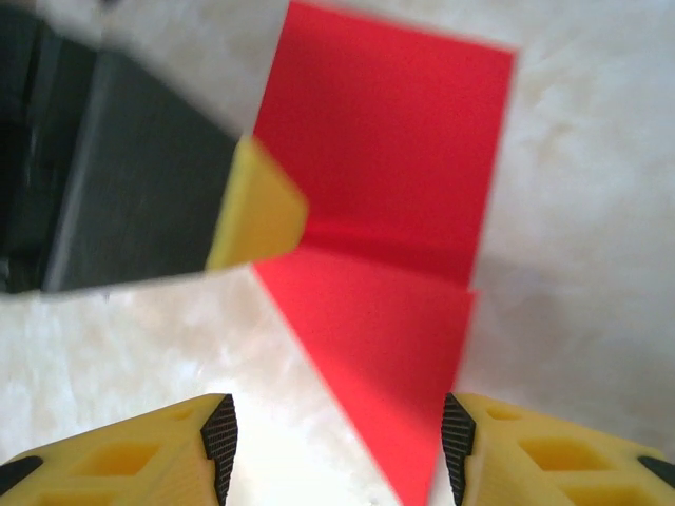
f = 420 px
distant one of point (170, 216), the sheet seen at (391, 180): The sheet seen at (391, 180).
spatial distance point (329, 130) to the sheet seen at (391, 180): 3.7 centimeters.
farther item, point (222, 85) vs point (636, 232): Point (222, 85).
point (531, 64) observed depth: 17.6 centimeters.
